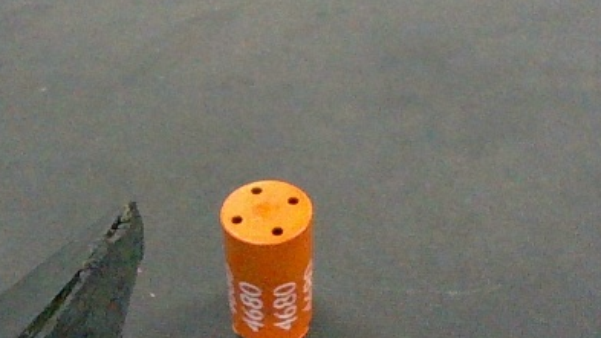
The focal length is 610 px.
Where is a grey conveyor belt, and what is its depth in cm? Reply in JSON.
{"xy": [323, 9], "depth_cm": 73.4}
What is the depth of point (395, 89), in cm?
56.8
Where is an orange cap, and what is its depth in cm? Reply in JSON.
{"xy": [268, 262], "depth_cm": 28.8}
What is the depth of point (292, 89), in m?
0.564
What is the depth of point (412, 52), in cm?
63.5
